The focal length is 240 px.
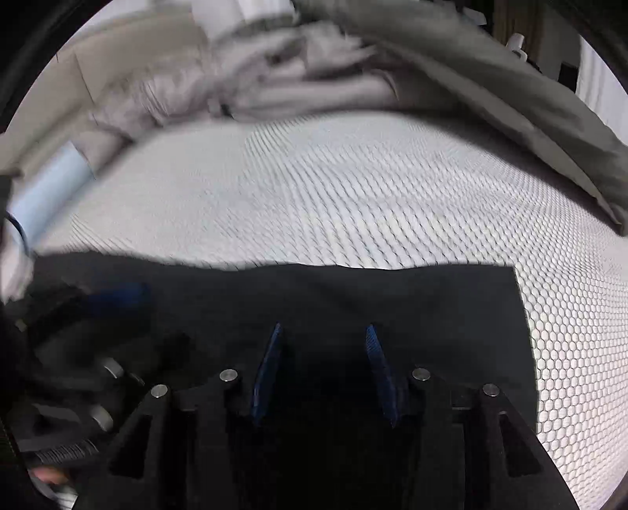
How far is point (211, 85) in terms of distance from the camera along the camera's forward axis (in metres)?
0.317

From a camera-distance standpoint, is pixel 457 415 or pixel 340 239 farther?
pixel 340 239

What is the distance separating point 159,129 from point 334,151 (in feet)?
1.499

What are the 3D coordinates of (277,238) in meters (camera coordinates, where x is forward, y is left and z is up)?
(0.201, 0.036, 0.023)

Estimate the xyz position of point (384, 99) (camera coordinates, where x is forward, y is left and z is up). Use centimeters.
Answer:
(30.5, -10.0, 26.3)

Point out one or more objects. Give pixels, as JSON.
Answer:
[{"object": "pants", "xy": [432, 306]}, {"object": "pale blue roll", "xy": [51, 192]}]

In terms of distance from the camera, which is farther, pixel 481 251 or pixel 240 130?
pixel 240 130

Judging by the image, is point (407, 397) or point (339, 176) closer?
point (407, 397)

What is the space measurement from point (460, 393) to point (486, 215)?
19.3 cm

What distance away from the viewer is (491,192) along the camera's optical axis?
20.7cm

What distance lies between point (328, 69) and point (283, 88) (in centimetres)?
7.8

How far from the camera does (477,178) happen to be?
222mm

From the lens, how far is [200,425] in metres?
0.050

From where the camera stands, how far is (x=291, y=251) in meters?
0.191

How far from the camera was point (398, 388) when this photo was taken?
6.9 cm

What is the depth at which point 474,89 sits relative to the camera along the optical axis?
7.41 inches

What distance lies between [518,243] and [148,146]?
0.674 meters

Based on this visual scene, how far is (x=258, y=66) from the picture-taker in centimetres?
29.2
